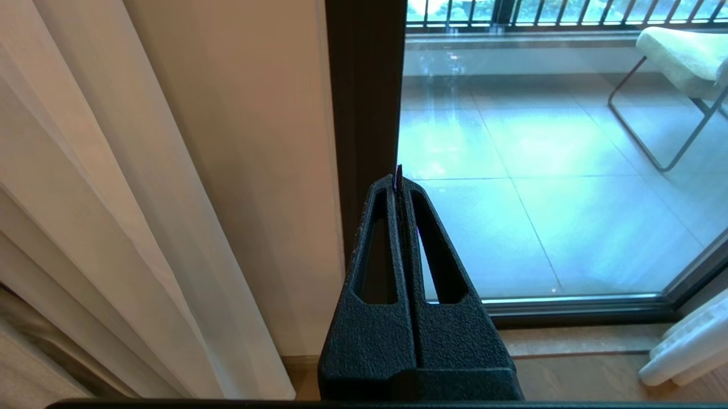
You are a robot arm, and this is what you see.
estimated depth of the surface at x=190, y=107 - 404 millimetres.
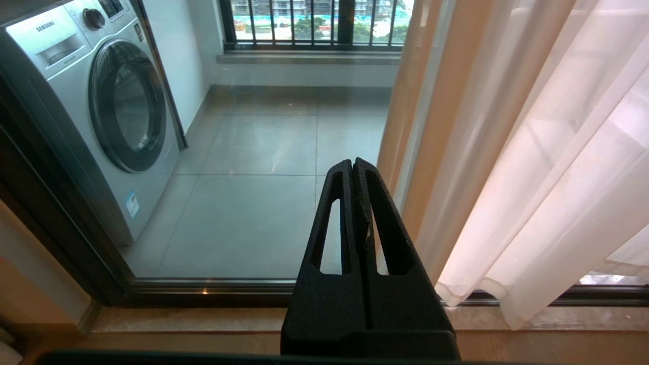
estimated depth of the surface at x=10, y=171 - 725 millimetres.
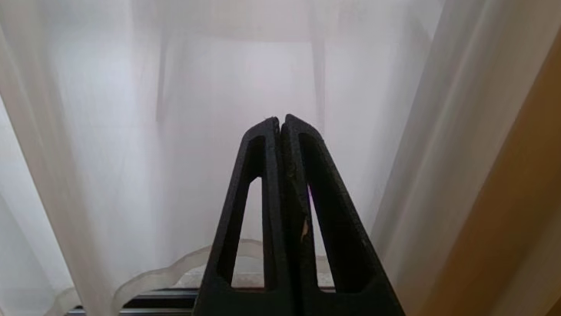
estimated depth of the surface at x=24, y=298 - 1020 millimetres.
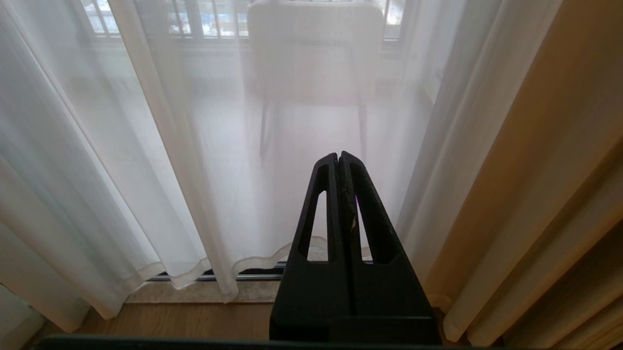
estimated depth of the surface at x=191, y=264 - 1094 millimetres.
